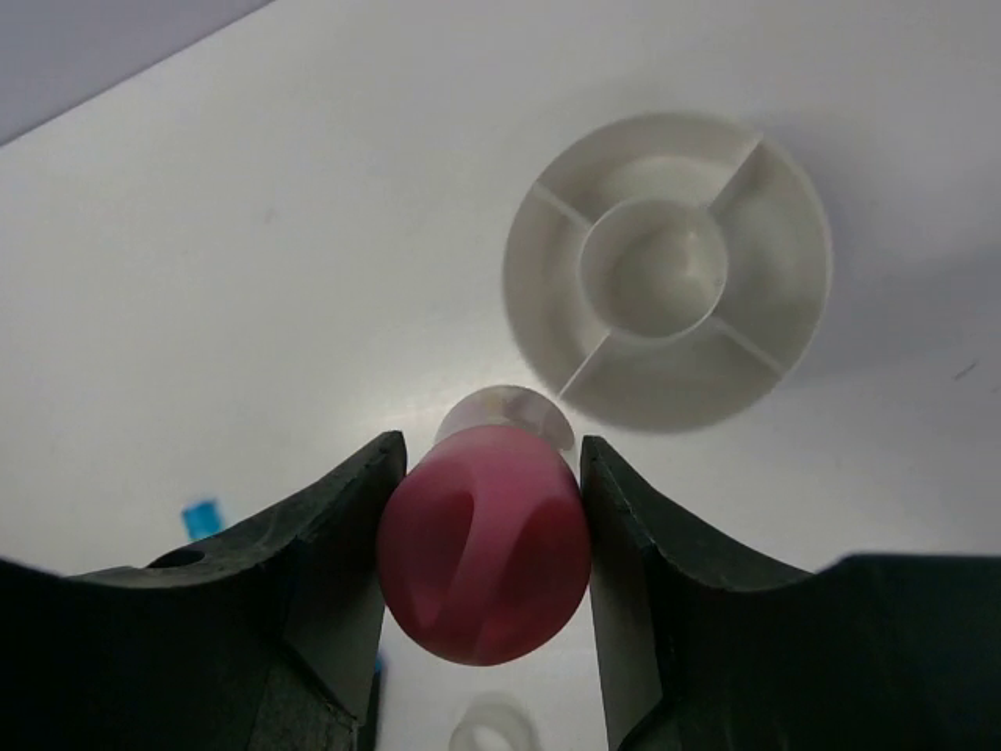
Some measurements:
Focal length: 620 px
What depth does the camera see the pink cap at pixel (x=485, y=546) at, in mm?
106 mm

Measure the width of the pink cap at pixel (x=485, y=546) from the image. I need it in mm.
39 mm

